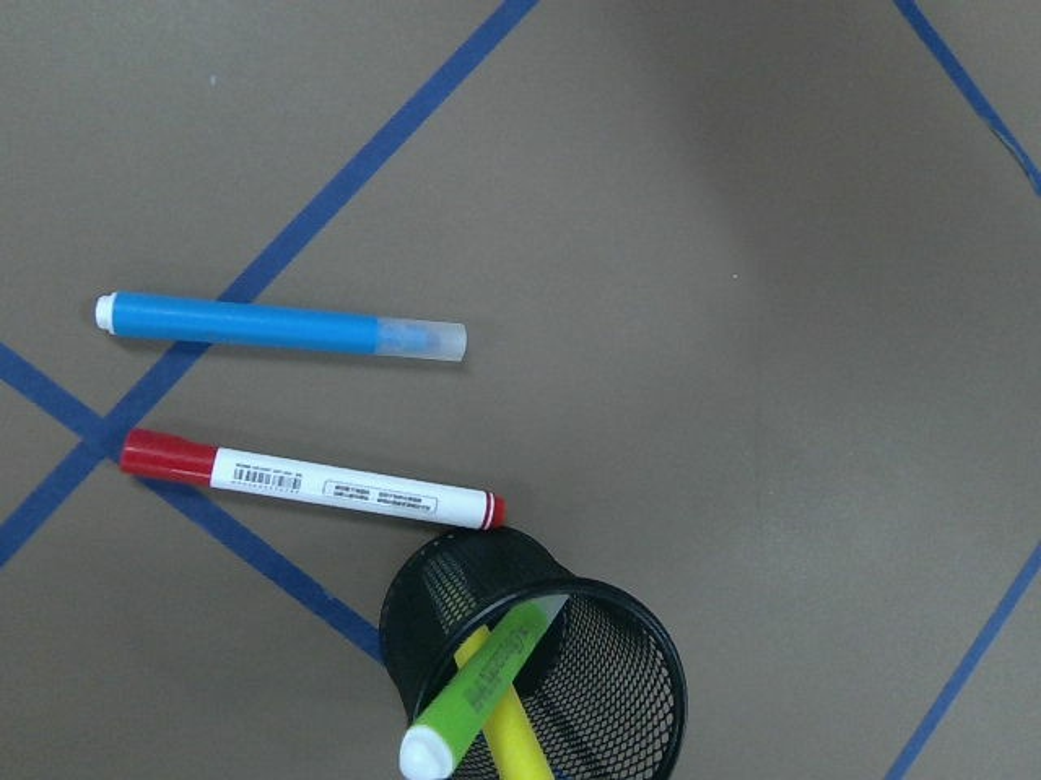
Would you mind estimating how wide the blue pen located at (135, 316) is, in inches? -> 0.6
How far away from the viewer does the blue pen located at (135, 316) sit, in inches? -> 10.4
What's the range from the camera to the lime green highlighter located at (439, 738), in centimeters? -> 19.7
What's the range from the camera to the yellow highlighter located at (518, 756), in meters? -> 0.232
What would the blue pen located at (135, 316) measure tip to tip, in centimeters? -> 13.3
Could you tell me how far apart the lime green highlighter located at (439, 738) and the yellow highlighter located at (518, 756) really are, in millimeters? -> 47
